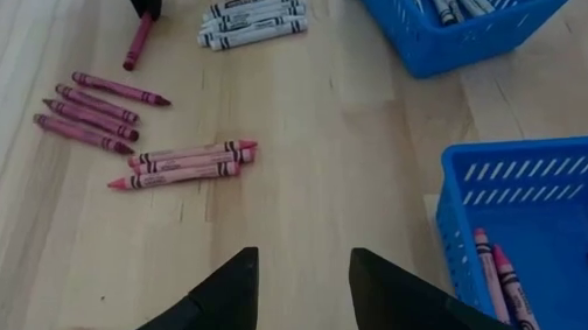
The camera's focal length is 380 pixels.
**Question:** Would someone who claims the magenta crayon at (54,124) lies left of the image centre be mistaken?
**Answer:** No.

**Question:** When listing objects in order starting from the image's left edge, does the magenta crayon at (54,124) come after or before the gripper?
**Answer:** Before.

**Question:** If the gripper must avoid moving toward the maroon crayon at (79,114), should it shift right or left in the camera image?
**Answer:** Right.

